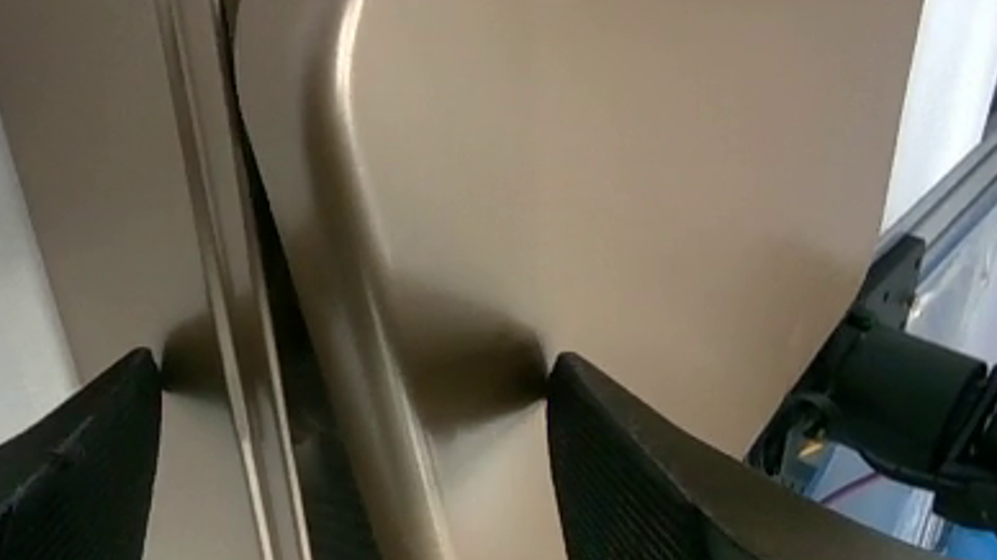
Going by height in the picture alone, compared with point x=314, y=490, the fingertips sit higher.
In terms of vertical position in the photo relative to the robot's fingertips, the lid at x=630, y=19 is further up.
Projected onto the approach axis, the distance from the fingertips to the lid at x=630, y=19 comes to 3 centimetres.
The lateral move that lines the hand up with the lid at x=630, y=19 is 4 centimetres to the right.
